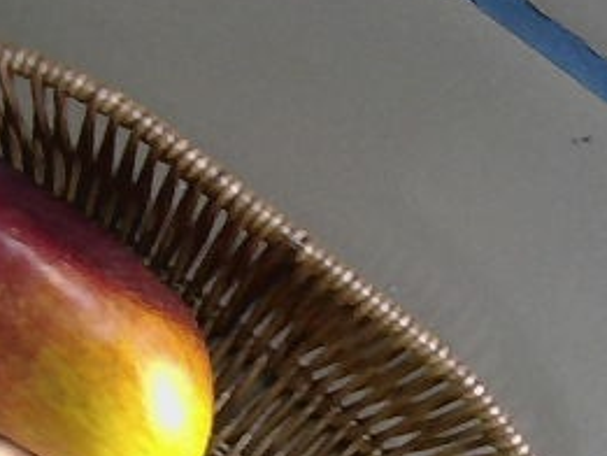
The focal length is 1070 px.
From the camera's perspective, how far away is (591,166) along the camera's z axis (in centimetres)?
31.7

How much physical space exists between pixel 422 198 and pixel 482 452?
7.7 cm

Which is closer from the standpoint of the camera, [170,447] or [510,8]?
[170,447]

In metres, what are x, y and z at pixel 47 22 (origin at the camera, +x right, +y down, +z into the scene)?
(-0.074, -0.059, 0.318)

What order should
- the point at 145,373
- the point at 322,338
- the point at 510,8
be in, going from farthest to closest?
the point at 510,8, the point at 322,338, the point at 145,373

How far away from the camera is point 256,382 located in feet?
1.023

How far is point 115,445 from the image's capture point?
26.4 cm

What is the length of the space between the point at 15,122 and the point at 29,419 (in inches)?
3.16

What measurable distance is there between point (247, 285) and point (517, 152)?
8.9cm

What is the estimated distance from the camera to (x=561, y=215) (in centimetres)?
31.7

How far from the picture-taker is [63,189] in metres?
0.303

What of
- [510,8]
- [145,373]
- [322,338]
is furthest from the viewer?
[510,8]

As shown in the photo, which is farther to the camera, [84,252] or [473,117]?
[473,117]

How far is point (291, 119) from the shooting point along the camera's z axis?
31.8cm

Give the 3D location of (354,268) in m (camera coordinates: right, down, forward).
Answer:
(0.015, 0.012, 0.318)

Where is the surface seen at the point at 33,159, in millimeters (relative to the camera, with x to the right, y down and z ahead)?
(-74, -19, 299)

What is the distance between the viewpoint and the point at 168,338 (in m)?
0.271

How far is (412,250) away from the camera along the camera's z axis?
1.042 ft

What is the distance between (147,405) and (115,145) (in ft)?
0.228

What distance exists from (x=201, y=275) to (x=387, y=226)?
0.190 ft

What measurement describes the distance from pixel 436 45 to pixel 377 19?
0.018 meters

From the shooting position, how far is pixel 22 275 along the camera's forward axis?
0.849 ft

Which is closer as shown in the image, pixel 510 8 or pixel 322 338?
pixel 322 338
